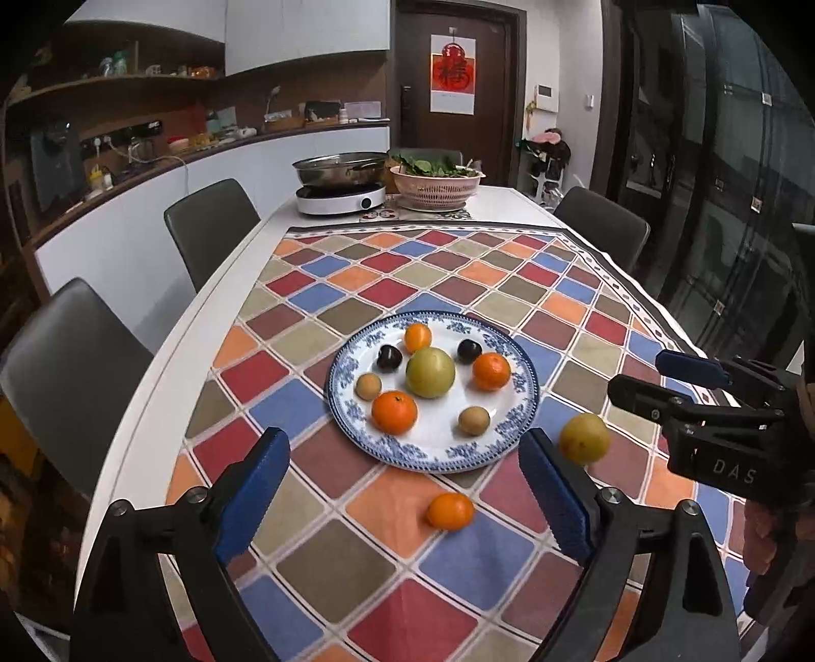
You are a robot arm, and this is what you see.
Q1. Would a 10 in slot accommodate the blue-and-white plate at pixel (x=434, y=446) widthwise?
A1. yes

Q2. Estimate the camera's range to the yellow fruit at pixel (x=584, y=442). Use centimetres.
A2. 22.1 cm

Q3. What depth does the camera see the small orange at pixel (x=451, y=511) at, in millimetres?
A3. 200 mm

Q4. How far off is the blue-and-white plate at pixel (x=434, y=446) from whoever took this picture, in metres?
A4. 0.260 m

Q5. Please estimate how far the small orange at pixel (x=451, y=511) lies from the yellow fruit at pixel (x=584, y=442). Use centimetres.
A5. 12.4 cm

